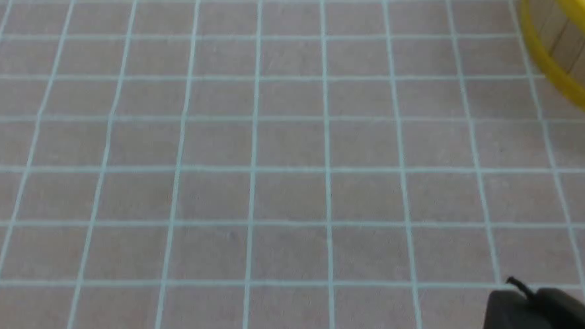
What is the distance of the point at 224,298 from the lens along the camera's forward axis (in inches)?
13.06

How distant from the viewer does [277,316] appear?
1.068 feet

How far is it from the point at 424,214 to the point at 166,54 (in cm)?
21.5

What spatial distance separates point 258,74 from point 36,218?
0.173 meters

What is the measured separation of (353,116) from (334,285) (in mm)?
121

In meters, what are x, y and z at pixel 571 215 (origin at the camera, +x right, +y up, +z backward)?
(0.167, -0.031, -0.357)

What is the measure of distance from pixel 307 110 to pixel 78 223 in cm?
16.2

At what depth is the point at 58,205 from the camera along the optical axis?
366mm

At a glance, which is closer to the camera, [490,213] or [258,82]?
[490,213]

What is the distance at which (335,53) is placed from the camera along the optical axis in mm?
432

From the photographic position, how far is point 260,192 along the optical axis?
0.369m

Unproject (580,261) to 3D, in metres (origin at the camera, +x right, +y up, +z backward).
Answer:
(0.164, -0.056, -0.340)

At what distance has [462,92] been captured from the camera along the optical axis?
1.345 feet

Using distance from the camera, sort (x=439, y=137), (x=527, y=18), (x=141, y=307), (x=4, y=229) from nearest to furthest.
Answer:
1. (x=141, y=307)
2. (x=4, y=229)
3. (x=439, y=137)
4. (x=527, y=18)

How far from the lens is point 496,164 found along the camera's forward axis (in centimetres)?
37.8

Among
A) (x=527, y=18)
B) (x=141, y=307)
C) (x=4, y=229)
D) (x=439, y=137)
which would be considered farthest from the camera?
(x=527, y=18)

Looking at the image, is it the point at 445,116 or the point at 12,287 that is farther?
the point at 445,116

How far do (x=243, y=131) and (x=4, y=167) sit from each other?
6.03 inches

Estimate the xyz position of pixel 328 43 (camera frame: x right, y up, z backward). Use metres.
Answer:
(0.026, 0.088, -0.437)

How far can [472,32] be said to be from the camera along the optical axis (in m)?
0.440

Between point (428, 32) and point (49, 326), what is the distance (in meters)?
0.319

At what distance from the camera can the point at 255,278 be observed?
1.108 ft

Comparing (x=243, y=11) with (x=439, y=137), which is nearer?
(x=439, y=137)
